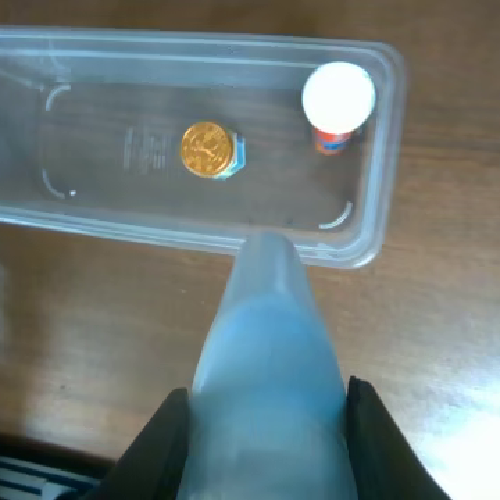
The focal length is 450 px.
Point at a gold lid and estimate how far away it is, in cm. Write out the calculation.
Pixel: (207, 143)
Edge pixels: (207, 122), (207, 177)
Apparent size = 177 − 122 = 55 px
Actual size ≈ 4.0 cm
Distance = focal length × actual size ÷ apparent size = 450 × 4.0 ÷ 55 = 32.7 cm
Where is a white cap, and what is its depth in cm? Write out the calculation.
Pixel: (339, 88)
Edge pixels: (303, 97), (374, 97)
Apparent size = 374 − 303 = 71 px
Actual size ≈ 3.6 cm
Distance = focal length × actual size ÷ apparent size = 450 × 3.6 ÷ 71 = 22.8 cm
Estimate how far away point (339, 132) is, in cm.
23.4
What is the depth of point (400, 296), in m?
0.373
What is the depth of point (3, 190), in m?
0.440
